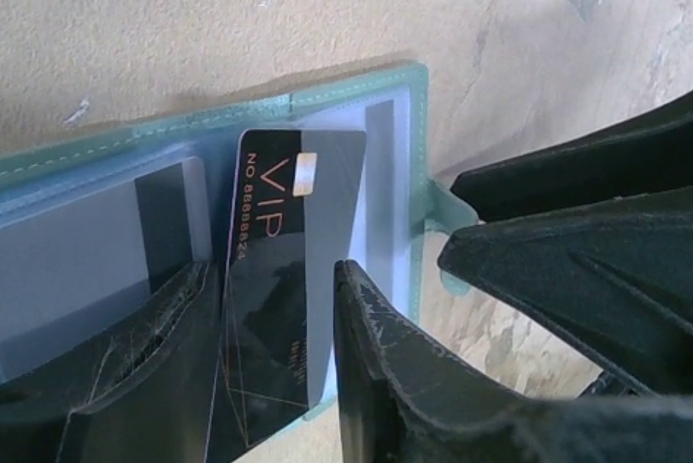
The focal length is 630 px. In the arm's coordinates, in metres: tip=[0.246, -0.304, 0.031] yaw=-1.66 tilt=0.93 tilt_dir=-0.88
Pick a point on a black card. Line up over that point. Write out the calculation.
Black card: at (297, 166)
Where the gripper would land: (248, 263)
Offset right in the image ≈ 0.016 m
Offset up in the image ≈ 0.022 m
Image right, in the arm's axes = (cos(yaw), sin(yaw)) = (cos(-1.66), sin(-1.66)) = (-0.089, -0.996)
Image up, in the arm's axes = (-sin(yaw), cos(yaw)) = (0.996, -0.089)
Move = offset right * image right + offset up * image up = 0.016 * (-0.089, -0.996) + 0.022 * (0.996, -0.089) = (0.020, -0.018) m
New position = tip + move = (0.246, -0.304) + (0.020, -0.018) = (0.266, -0.322) m
Length of the move = sqrt(0.020^2 + (-0.018)^2) = 0.027 m
Lined up to begin with (within 0.02 m)? 0.027 >= 0.02, so no
